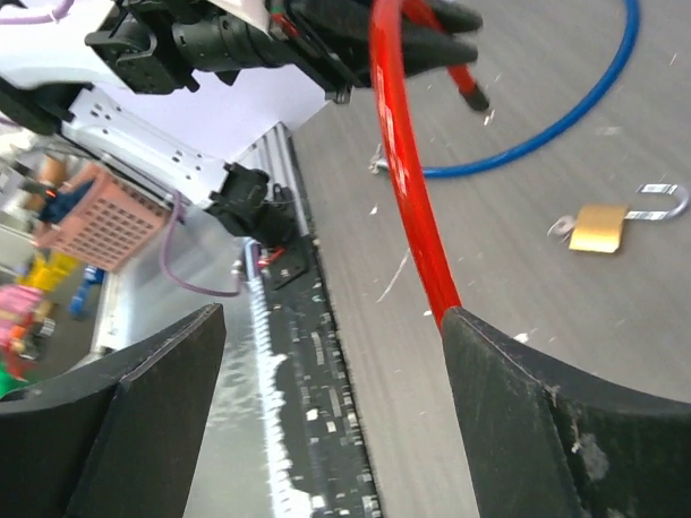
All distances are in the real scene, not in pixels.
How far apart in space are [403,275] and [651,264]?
25.1 cm

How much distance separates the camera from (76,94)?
0.508m

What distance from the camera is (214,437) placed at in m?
0.604

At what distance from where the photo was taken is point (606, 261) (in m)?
0.409

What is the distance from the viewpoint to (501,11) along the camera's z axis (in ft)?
2.176

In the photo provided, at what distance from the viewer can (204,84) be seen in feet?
2.720

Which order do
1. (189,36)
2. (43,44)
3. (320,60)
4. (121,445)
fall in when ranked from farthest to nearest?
(43,44), (189,36), (320,60), (121,445)

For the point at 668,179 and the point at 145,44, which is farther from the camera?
the point at 668,179

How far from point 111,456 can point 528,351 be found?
88 mm

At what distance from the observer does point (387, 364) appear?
1.634 feet

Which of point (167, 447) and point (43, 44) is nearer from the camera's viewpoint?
point (167, 447)

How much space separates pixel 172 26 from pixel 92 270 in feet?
3.200

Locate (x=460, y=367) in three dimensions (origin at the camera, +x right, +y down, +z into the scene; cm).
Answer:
(3.3, 3.1, 12.9)

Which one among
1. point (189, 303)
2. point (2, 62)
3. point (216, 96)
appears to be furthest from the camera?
point (216, 96)

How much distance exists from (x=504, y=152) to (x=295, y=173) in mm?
382

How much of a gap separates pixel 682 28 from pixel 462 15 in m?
0.355

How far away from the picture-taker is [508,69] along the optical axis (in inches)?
23.60

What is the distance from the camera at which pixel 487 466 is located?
10.6cm

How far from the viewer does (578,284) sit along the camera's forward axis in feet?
1.361

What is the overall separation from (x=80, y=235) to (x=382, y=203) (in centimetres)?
72.8

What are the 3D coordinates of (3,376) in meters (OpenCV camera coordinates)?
(-0.970, 0.333, 1.234)

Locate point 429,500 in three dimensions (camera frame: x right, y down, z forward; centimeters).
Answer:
(7.7, 22.1, 40.4)

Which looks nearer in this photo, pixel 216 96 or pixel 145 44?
pixel 145 44
